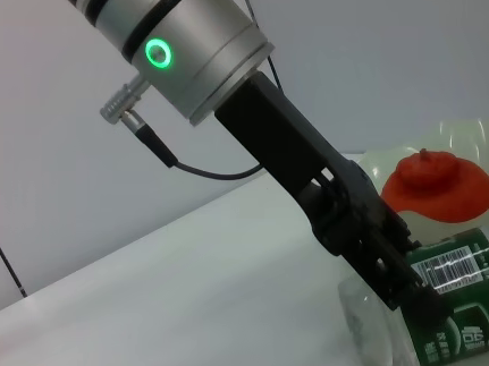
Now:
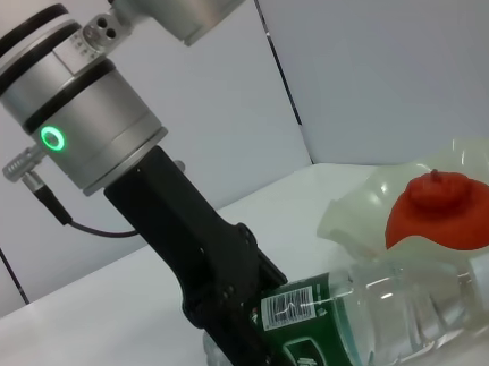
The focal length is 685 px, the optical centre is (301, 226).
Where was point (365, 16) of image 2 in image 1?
[353, 6]
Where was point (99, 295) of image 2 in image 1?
[96, 285]
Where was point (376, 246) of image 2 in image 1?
hidden
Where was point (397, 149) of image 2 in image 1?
[386, 136]
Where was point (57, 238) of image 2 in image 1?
[53, 231]
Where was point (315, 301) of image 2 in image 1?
moved
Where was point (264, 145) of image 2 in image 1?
hidden
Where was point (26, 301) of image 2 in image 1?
[24, 295]
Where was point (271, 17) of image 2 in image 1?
[260, 10]
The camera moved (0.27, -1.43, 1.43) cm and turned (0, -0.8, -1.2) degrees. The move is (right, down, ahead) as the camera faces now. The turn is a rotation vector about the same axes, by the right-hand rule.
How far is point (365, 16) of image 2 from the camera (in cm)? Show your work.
Match in image 1: (353, 6)
Lens distortion: small
Without the rotation = (353, 6) rotated by (0, 0.8, 1.2) degrees = (367, 7)
Parallax in y = 7 - 16 = -9 px, too small to triangulate
Depth: about 71.1 cm
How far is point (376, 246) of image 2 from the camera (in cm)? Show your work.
Match in image 1: hidden, so can't triangulate
Depth: about 51.1 cm
